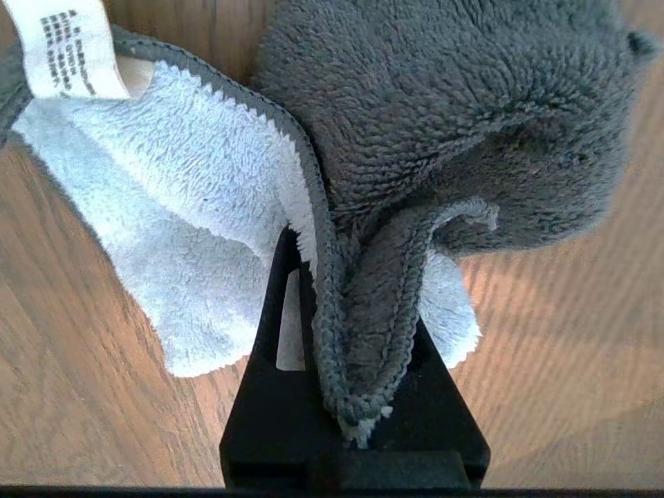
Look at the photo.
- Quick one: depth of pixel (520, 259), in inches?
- Approx. 6.7 inches
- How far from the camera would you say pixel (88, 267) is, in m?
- Approx. 0.162 meters
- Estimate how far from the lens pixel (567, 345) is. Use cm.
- Approx. 20.5 centimeters
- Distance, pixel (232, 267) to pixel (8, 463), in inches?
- Approx. 9.1 inches
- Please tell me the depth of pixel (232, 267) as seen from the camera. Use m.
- Approx. 0.157 meters
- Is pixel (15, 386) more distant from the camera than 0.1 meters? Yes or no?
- Yes
